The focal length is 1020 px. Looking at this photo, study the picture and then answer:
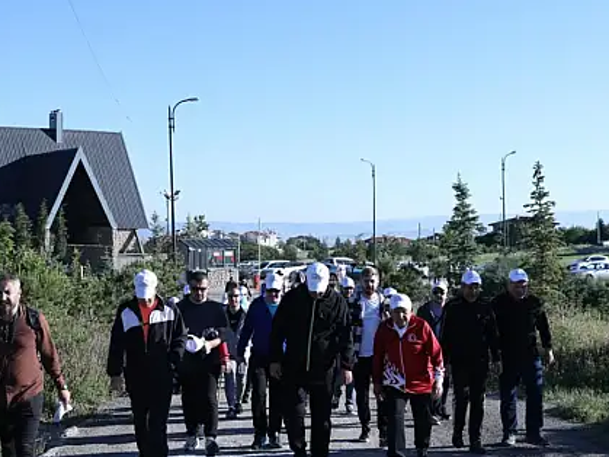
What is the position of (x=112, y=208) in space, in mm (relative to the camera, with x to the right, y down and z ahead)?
(-8311, -849, 43894)

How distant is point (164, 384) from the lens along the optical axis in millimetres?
8607

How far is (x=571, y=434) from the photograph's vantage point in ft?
37.5

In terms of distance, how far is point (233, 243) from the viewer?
4820cm

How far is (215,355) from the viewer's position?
10532 millimetres

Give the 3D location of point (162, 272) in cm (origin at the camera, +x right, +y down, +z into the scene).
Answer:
(-364, 113, 2590)

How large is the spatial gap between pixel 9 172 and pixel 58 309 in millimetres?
27181

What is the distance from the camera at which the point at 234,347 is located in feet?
40.6

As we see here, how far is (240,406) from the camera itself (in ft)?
43.8

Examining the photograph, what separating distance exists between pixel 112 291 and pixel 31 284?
23.2ft

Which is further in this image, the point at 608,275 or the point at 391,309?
the point at 608,275

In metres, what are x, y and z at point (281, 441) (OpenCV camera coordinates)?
(-0.25, 2.31, 11.06)

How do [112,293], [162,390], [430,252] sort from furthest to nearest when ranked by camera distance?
[430,252] > [112,293] > [162,390]

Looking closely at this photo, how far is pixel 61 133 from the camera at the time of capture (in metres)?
47.1

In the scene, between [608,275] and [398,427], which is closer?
[398,427]

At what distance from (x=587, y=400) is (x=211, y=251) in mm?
33978

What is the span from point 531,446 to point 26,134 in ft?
128

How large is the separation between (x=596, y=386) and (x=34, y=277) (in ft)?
29.2

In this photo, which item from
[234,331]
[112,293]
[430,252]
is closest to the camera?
[234,331]

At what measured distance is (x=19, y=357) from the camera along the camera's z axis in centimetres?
786

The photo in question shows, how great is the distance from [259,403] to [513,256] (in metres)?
22.4

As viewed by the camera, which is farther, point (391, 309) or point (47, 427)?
point (47, 427)

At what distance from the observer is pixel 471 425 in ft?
34.1
